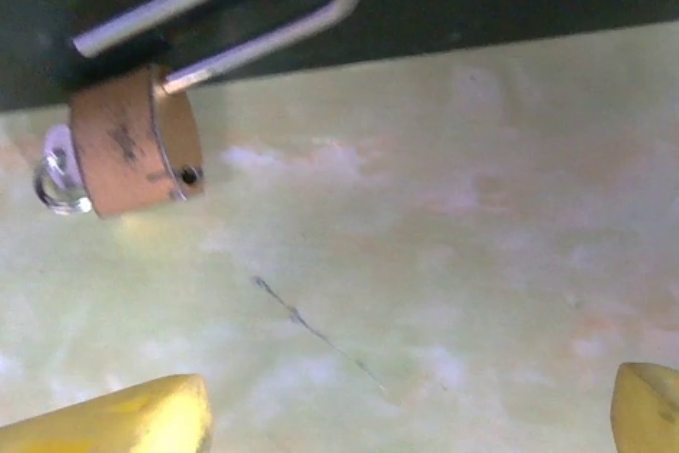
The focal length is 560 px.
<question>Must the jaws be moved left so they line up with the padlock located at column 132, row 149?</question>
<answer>yep</answer>
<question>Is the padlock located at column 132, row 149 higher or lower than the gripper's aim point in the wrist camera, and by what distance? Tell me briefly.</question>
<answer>Around 2.9 cm up, I think.</answer>
